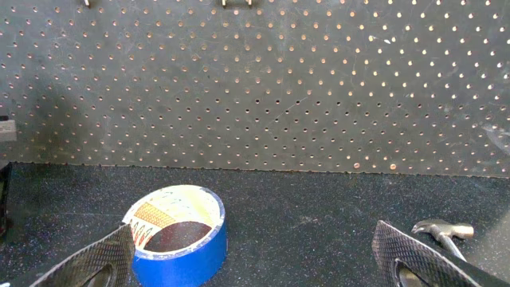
Straight-line range from the fingertips to the blue tape roll at (177, 235): 204 millimeters.
The hammer at (442, 231) lies roughly 272 millimeters from the fingertips.
The left-right offset of the pegboard at (255, 96) with respect to the end effector is 16 millimeters left.
The axial distance from the jaws to the pegboard at (255, 96) is 253 millimeters.
